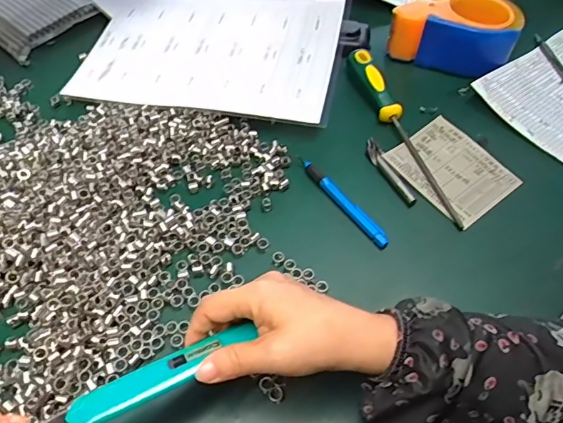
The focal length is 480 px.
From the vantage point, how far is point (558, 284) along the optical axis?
0.422 meters

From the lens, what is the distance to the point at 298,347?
0.284 meters

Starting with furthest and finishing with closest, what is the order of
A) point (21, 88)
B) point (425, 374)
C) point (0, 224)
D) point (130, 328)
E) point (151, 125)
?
point (21, 88), point (151, 125), point (0, 224), point (130, 328), point (425, 374)

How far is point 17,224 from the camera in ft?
1.383

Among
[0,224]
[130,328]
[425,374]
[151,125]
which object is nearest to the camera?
[425,374]

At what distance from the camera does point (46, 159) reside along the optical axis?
0.470 metres

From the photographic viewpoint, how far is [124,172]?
46.9 cm

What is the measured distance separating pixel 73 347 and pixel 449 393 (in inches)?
10.80

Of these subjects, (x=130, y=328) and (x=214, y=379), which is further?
(x=130, y=328)

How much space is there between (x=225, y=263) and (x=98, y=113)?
237 mm

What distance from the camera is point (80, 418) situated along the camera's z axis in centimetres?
27.6

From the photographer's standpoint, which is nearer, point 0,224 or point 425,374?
point 425,374

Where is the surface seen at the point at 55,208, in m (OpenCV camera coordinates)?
(-0.207, -0.002, 0.436)

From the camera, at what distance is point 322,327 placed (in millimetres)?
288

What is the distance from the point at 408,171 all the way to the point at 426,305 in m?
0.191

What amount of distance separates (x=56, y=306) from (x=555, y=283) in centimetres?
42.8

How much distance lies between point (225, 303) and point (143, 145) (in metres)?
0.244

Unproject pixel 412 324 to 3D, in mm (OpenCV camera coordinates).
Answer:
(84, 72, 304)

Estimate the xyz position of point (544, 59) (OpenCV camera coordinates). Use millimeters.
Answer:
(328, -189, 594)

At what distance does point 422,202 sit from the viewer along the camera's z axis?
460 mm

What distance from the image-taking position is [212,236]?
1.417 ft

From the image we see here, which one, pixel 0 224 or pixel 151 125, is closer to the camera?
pixel 0 224

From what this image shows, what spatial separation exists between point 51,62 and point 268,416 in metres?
0.511
